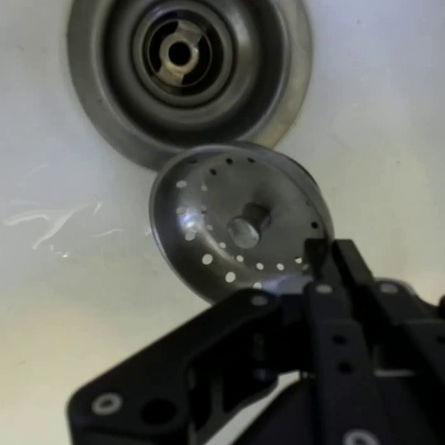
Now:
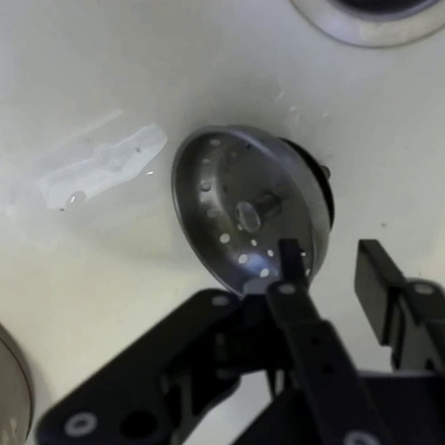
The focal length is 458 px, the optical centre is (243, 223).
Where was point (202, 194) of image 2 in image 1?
moved
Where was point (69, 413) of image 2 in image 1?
on the gripper
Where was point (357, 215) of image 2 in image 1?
hidden
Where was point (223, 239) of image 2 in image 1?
moved
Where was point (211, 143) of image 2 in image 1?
moved
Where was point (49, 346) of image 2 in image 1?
out of view
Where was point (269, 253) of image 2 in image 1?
moved
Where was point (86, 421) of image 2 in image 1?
on the gripper
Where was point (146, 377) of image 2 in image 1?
on the gripper
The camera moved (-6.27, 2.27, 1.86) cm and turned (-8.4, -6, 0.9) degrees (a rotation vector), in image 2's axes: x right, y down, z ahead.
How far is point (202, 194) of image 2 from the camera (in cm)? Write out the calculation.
Same point in image 1: it moved, so can't triangulate
Depth ≈ 20.9 cm
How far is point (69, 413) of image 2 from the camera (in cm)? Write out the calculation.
Same point in image 1: it moves with the camera, so can't triangulate
Depth ≈ 8.2 cm
